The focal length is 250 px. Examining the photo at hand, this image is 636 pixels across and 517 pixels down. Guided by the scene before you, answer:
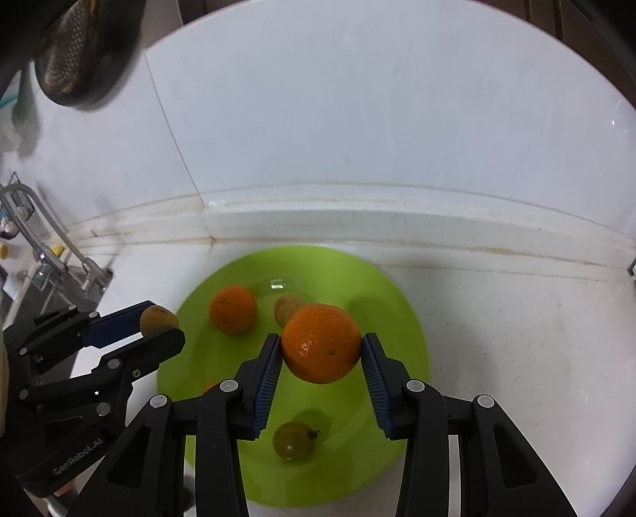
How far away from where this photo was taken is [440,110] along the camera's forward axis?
0.468ft

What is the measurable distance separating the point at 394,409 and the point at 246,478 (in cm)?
13.1

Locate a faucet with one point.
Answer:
(55, 225)

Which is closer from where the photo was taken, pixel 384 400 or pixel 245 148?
pixel 384 400

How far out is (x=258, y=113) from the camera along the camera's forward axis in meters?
0.168

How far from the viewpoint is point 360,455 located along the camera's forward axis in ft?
0.405

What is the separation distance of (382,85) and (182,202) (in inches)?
9.95

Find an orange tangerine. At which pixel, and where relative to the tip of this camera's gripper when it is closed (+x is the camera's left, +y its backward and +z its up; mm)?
[321,342], offset (1, 25, 6)

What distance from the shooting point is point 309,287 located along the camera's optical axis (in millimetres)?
215

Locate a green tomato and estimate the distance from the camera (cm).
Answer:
[294, 440], 12.4 cm

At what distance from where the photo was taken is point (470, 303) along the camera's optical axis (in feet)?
0.639

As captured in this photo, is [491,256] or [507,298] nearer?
[507,298]

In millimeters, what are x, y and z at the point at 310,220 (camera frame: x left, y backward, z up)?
(11, -241, 53)

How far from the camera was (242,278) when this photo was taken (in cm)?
22.2

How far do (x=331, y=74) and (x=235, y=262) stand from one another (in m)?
0.188

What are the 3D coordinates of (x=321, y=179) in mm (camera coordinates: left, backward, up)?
(-1, -218, 88)

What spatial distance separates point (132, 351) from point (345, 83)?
0.714 ft

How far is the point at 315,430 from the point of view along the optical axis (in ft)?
0.476

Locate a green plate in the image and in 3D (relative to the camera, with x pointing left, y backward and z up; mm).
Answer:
[382, 286], at (-49, -195, -11)

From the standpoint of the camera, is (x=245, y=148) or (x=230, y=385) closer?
(x=230, y=385)

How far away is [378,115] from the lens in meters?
0.159
